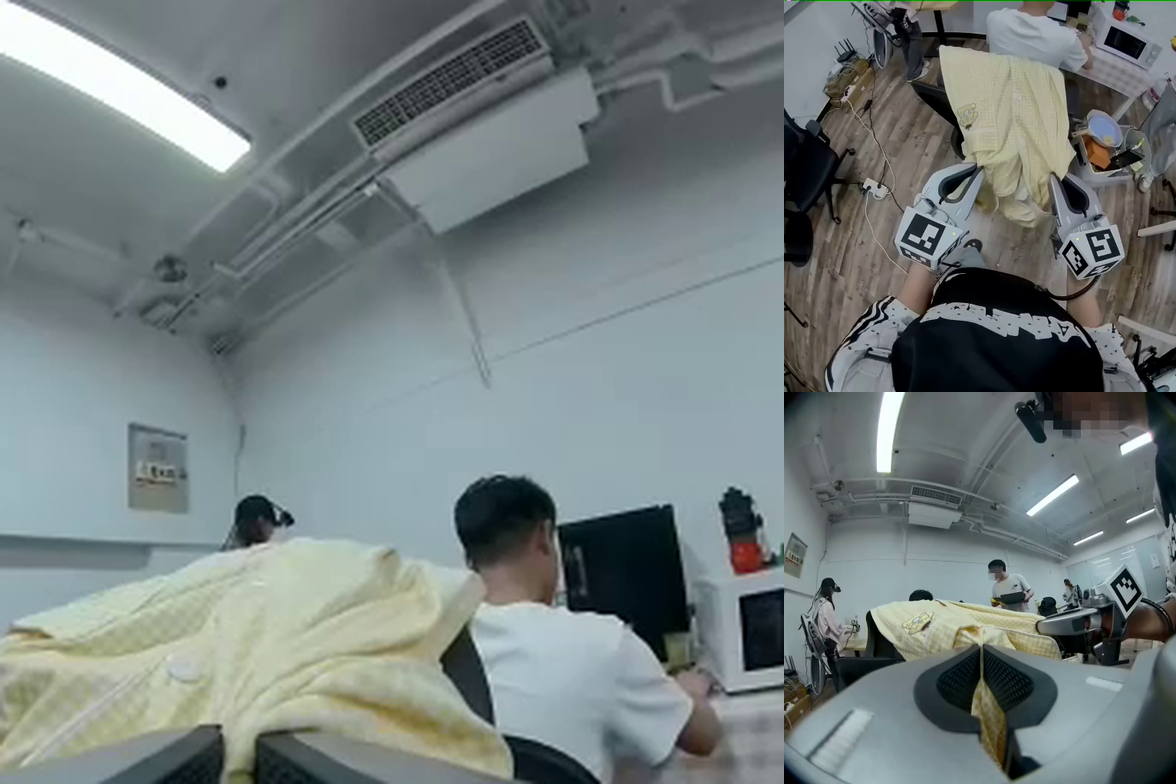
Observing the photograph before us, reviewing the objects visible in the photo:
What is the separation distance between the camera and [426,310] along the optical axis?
2.694 m

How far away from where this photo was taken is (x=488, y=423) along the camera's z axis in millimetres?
2349

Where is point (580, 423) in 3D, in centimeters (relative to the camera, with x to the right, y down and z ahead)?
(86.8, 11.8, 213.6)

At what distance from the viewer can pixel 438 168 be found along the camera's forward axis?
7.087 feet

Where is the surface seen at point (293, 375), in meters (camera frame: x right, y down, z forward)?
(-0.670, -0.125, 3.095)

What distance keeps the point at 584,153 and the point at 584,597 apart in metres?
1.971

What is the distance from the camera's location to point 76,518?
6.541 feet

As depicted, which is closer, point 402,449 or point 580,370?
point 580,370

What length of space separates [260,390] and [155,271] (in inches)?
48.18

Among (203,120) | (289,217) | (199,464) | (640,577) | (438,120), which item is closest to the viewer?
(640,577)

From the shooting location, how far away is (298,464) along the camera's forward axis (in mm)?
2876

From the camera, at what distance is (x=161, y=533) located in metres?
2.444

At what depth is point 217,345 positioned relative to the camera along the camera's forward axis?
339.6 centimetres

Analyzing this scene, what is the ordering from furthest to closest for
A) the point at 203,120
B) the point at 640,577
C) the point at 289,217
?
the point at 289,217 → the point at 203,120 → the point at 640,577

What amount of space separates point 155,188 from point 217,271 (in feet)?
2.086

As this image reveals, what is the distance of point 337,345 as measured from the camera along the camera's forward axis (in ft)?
9.698

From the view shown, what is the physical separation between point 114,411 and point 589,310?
8.841 ft

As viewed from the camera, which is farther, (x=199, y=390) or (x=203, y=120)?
(x=199, y=390)

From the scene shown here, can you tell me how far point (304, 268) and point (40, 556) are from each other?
8.163ft

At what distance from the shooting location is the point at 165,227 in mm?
2557

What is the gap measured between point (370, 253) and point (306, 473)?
1.441 m

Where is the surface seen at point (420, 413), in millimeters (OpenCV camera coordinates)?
(155, 119, 2547)

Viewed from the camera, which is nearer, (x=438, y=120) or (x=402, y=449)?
(x=438, y=120)
